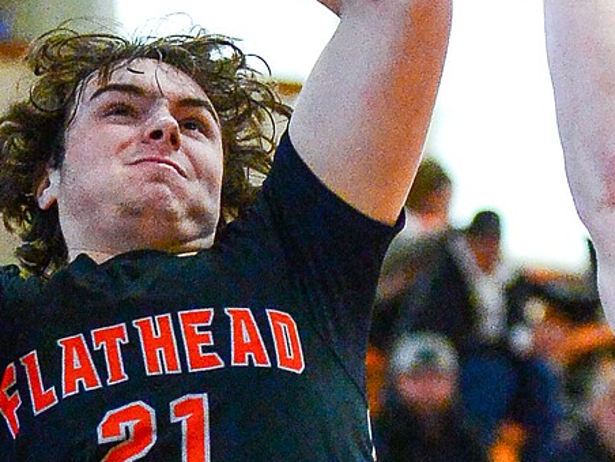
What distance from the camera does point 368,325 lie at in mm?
5048

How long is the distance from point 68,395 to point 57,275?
29cm

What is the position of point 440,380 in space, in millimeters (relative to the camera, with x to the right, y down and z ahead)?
(483, 545, 14485)

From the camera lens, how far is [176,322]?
4.73 meters

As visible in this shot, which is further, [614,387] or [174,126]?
[614,387]

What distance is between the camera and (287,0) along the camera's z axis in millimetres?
25369

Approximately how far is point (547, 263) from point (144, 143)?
20884mm

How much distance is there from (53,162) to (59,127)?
0.05m

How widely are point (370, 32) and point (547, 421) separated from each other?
11.8 m

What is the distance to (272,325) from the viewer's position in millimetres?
4771

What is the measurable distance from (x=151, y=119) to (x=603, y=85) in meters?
0.77

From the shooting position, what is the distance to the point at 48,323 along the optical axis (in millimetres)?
4781

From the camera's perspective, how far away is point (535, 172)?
26.5 m

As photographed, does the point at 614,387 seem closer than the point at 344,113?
No

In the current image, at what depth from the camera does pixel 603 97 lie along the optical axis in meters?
4.61

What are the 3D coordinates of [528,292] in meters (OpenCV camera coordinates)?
(0.98, 0.27, 17.71)

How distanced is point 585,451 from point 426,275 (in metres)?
1.13

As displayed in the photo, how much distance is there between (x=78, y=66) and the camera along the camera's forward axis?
17.8ft

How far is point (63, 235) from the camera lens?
5279mm

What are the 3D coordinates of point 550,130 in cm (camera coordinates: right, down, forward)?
(163, -68, 2665)
